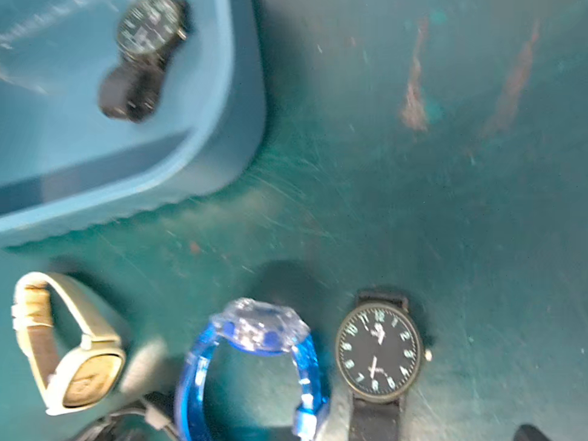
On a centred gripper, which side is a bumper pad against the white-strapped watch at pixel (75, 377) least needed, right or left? right
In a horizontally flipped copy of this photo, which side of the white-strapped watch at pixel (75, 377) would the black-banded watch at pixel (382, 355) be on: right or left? left
